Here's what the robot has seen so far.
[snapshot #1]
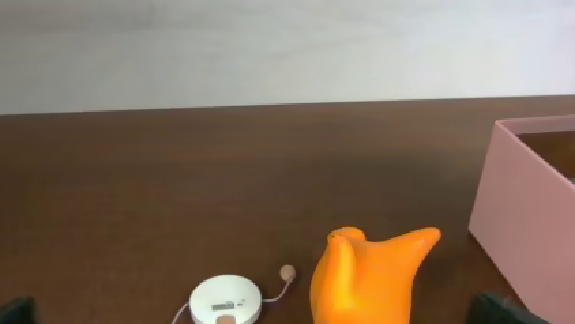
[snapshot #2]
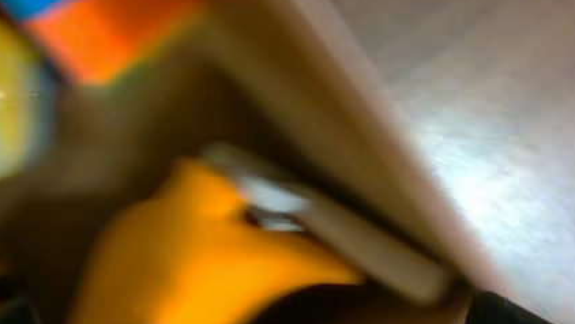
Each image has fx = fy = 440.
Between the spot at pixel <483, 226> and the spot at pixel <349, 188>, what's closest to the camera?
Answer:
spot at pixel <349, 188>
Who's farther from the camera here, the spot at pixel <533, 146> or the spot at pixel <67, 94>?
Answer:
spot at pixel <533, 146>
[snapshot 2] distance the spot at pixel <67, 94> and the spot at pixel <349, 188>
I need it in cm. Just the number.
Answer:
12.1
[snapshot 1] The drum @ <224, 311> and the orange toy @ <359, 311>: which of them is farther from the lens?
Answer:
drum
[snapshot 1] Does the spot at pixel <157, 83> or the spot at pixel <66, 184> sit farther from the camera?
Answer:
spot at pixel <157, 83>
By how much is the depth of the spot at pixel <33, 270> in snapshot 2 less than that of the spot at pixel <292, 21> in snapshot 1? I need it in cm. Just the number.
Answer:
39.6
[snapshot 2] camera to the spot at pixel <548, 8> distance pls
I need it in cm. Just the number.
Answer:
27.4
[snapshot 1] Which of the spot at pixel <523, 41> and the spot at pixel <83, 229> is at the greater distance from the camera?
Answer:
spot at pixel <523, 41>
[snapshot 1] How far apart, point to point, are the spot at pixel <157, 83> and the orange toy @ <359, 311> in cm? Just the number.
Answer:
46.9
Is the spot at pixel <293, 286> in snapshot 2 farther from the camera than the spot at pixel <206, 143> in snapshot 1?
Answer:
no
